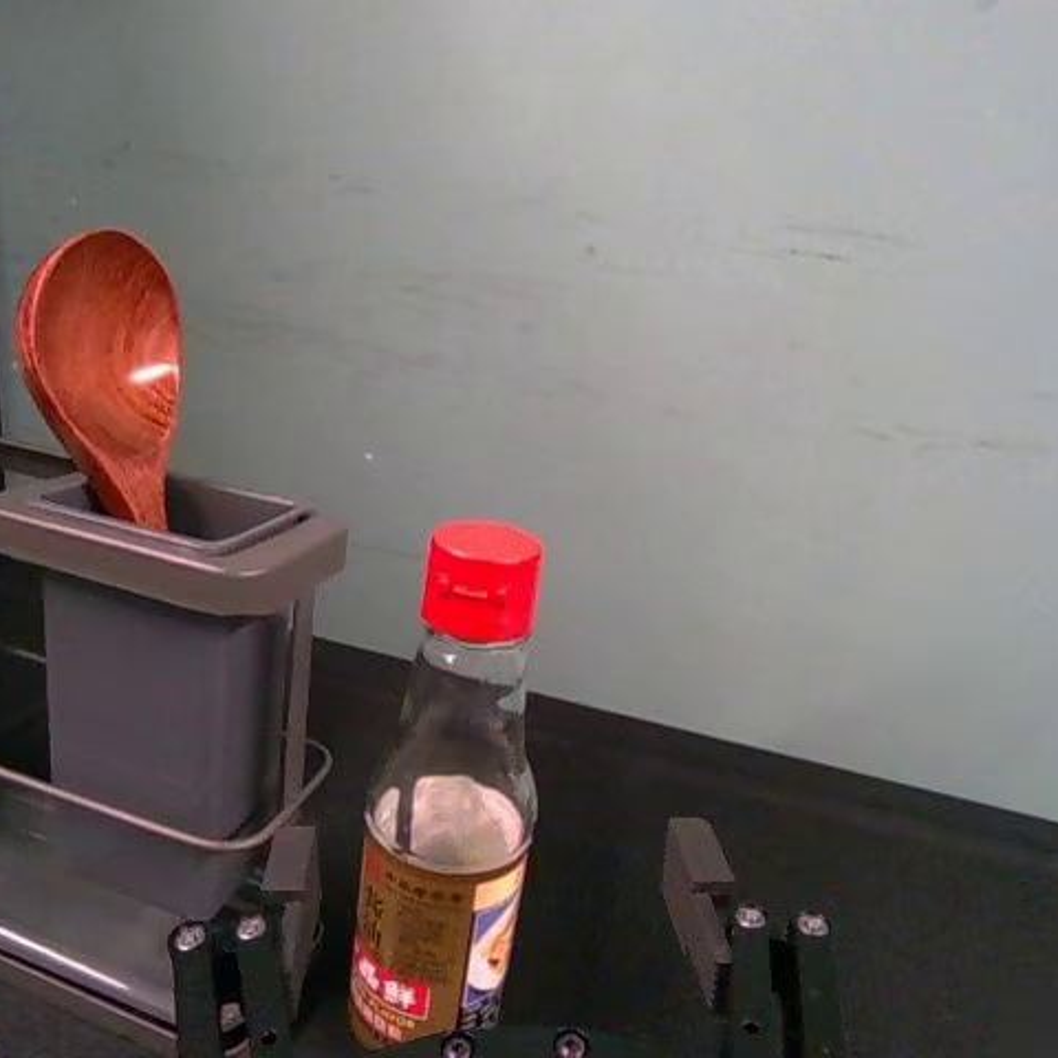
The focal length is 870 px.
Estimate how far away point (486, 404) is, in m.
0.787
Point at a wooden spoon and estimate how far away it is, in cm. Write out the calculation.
Pixel: (106, 340)
Edges: (90, 485), (108, 230)
Span in pixels = √((108 - 90)² + (485 - 230)²) = 256 px
Actual span ≈ 7.3 cm
Depth = focal length × actual span / span in pixels = 870 × 7.3 / 256 = 24.8 cm
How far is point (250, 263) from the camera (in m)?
0.815
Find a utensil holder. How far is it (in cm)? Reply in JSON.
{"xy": [18, 527], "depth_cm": 22.3}
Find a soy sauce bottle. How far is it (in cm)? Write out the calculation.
Pixel: (446, 847)
Edges: (376, 780), (534, 795)
Span in pixels = √((534 - 376)² + (795 - 780)²) = 159 px
Actual span ≈ 4.3 cm
Depth = focal length × actual span / span in pixels = 870 × 4.3 / 159 = 23.5 cm
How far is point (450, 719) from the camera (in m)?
0.225
